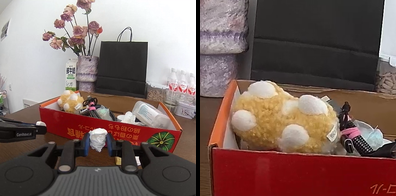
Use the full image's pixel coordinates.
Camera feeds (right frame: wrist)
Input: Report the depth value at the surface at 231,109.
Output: 268 mm.
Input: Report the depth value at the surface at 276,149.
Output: 225 mm.
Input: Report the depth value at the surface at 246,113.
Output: 232 mm.
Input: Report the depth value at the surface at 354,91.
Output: 409 mm.
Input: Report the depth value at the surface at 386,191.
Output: 194 mm.
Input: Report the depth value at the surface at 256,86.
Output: 244 mm.
